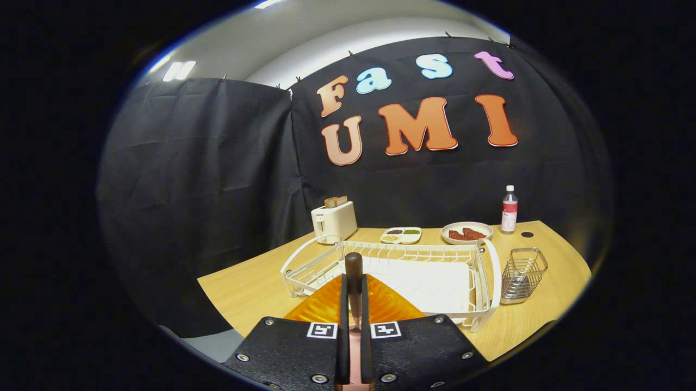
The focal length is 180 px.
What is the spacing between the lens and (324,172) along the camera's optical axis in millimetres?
1061

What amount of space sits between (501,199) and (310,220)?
43.64 inches

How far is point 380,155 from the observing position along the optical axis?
843 mm

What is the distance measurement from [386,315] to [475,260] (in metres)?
0.362

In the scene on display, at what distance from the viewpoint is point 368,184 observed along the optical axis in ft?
2.987

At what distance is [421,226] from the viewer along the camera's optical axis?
791 mm

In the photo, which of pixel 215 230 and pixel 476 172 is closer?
pixel 476 172

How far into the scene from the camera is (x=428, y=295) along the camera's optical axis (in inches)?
10.96

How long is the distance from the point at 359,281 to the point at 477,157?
2.468ft

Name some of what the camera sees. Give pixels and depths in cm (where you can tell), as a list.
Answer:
- white wire dish rack (486, 282)
- spoon (353, 264): 12.7 cm
- bottle (509, 209)
- cream toaster (334, 221): 64.2 cm
- small divided dish (401, 235): 64.9 cm
- small metal wire basket (524, 275)

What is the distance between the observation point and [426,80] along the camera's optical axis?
617 mm

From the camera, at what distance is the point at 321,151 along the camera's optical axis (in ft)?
3.423

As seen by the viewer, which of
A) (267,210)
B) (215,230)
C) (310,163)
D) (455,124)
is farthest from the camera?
(310,163)

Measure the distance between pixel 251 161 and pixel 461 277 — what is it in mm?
1141

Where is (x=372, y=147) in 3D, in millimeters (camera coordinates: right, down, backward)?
(98, -317, -859)

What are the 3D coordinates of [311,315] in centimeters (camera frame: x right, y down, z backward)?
(-2.3, 7.3, -8.0)

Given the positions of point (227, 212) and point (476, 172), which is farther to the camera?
point (227, 212)

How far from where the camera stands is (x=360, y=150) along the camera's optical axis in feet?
2.951
